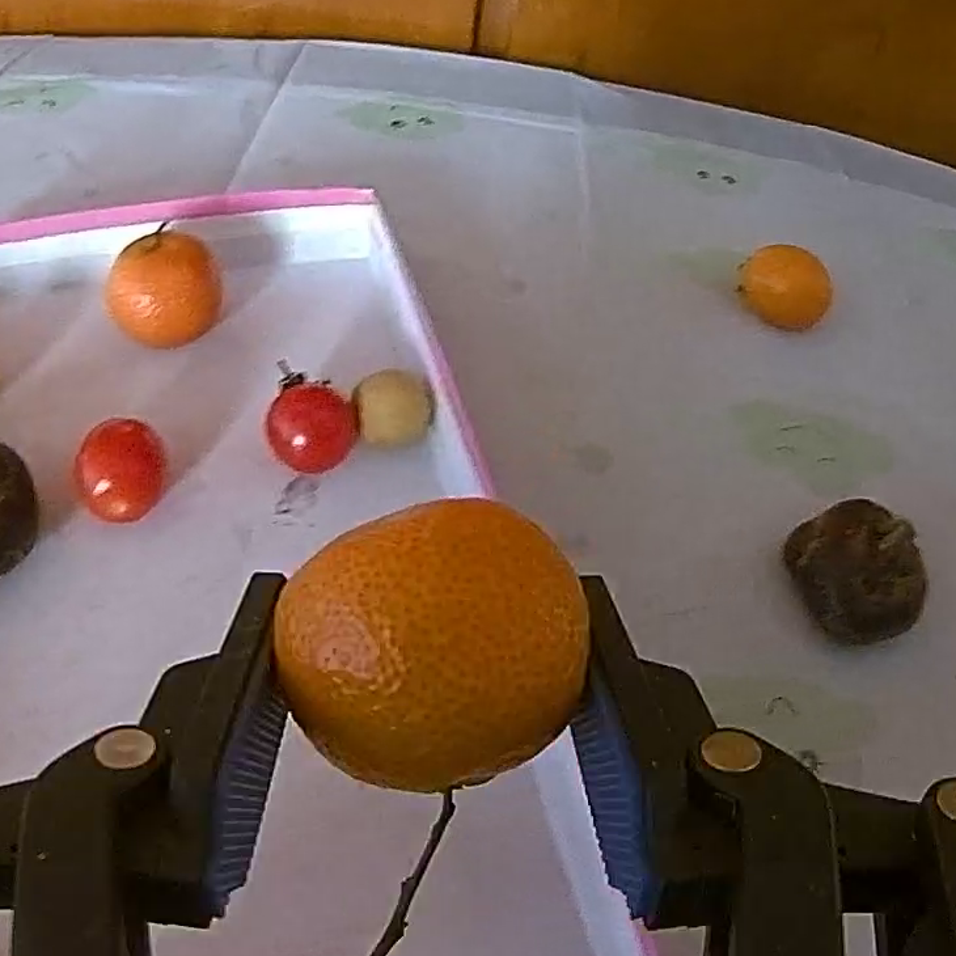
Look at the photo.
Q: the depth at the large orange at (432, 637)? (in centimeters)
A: About 8.9 centimeters.
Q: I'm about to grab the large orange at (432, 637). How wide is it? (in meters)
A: 0.040 meters, roughly.
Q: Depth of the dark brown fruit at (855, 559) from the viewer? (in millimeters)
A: 210 millimeters.
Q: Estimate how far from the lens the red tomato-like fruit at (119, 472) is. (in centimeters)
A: Roughly 20.2 centimeters.
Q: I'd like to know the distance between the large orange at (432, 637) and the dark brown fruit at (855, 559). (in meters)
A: Looks like 0.176 meters.
